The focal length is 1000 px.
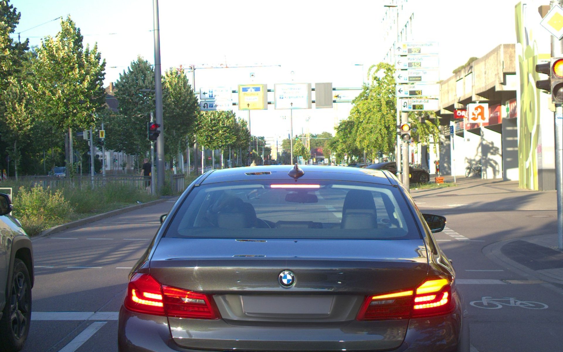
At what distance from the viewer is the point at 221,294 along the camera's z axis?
15.0 ft

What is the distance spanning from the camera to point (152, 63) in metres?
52.3

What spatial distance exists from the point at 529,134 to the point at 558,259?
30978mm

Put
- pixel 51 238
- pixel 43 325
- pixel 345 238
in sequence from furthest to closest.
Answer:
1. pixel 51 238
2. pixel 43 325
3. pixel 345 238

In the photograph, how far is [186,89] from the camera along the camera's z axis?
6202 centimetres

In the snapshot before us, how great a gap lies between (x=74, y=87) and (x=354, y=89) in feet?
140

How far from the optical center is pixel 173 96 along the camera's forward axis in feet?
170

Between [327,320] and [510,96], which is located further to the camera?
[510,96]

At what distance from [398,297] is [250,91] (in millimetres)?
71009

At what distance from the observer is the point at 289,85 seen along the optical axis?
75.0 metres

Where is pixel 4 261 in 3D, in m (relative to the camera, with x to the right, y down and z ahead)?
(-1.94, 0.63, 7.10)

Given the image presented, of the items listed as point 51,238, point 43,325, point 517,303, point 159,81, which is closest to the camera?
point 43,325

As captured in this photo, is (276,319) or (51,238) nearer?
(276,319)

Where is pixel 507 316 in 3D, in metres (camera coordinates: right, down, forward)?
(2.23, 1.40, 9.84)

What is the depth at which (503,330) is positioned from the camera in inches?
360

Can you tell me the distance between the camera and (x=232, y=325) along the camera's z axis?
4395mm

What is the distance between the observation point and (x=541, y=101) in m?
42.5

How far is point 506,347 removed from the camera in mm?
8301

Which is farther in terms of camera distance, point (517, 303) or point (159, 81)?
point (159, 81)

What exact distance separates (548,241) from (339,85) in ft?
188

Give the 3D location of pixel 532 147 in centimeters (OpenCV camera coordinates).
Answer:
(1125, -111, 4469)

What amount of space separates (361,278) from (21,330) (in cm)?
407

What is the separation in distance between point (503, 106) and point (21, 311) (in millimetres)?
52427
